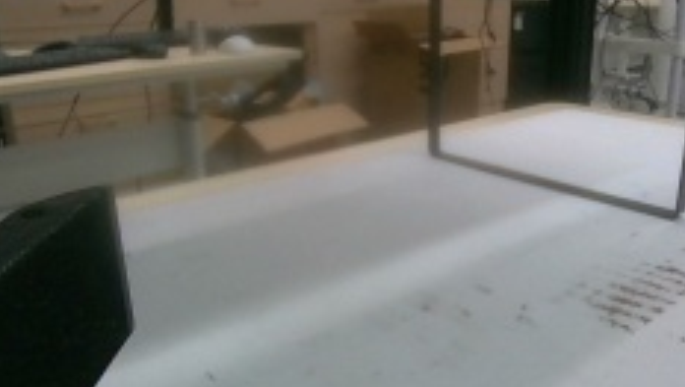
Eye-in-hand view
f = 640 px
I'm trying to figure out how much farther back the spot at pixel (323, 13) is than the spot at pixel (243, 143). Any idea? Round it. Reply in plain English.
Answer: 0.5 m farther.
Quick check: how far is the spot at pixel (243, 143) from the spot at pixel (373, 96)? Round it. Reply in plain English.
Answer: That's roughly 0.9 m.
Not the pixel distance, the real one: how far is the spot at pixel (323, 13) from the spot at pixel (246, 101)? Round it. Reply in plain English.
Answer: It's about 0.7 m.
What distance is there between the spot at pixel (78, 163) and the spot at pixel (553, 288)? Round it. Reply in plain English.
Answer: The distance is about 1.6 m.
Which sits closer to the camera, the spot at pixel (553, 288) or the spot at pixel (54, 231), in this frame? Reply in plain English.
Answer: The spot at pixel (54, 231).
